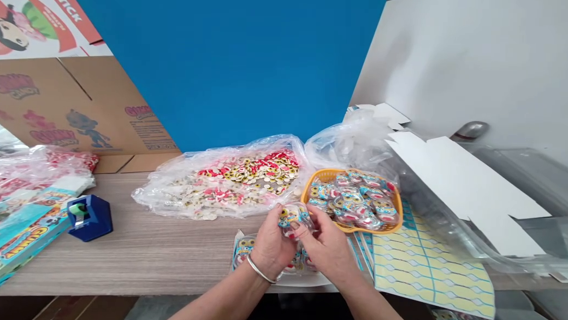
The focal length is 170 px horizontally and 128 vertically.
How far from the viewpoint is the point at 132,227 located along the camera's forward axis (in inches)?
17.49

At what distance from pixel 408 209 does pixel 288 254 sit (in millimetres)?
447

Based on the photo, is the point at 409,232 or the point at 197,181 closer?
the point at 409,232

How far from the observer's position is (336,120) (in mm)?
583

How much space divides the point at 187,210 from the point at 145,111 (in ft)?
1.650

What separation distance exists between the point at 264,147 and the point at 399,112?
37.44 inches

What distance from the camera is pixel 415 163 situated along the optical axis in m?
0.522

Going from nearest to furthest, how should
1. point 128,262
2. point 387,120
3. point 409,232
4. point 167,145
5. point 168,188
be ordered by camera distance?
point 128,262 → point 409,232 → point 168,188 → point 167,145 → point 387,120

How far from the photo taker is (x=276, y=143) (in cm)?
59.6

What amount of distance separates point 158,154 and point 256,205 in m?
0.575

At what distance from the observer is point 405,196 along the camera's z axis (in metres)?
0.546

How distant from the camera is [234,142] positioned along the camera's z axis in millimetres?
601

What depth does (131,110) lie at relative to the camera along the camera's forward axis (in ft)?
2.007

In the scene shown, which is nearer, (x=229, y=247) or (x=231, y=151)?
(x=229, y=247)

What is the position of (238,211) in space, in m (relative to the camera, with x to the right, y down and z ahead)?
(-0.135, 0.202, 0.481)

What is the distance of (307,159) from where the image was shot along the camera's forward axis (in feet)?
1.804

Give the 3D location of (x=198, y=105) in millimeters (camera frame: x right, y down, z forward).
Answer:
(-257, -215, 514)

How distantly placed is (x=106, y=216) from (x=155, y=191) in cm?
15.9

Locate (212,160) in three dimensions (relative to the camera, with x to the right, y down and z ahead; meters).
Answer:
(-0.254, 0.004, 0.597)

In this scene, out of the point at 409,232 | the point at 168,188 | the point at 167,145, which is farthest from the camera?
the point at 167,145

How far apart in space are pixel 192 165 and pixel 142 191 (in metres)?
0.181

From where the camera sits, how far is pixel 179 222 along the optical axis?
0.458 meters

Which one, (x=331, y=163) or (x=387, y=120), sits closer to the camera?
(x=331, y=163)
